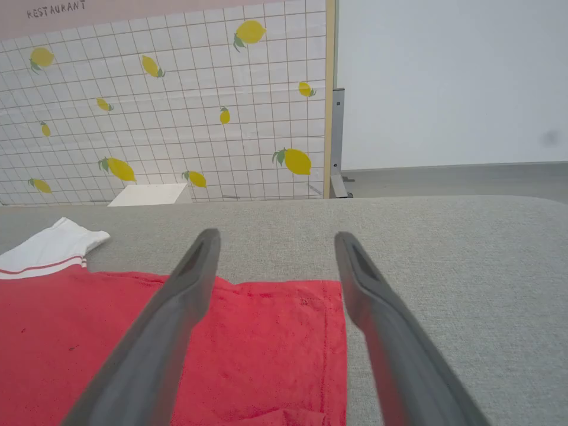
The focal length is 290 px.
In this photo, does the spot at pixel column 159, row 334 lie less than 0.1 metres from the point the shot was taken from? yep
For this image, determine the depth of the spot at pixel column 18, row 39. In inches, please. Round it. About 29 inches from the camera.
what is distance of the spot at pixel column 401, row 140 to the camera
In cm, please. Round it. Maybe 103 centimetres.
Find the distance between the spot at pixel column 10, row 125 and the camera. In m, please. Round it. It's 0.87 metres away.
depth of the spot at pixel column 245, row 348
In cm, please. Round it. Roughly 23 centimetres from the viewpoint.
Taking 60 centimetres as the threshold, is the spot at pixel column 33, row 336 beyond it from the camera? nope
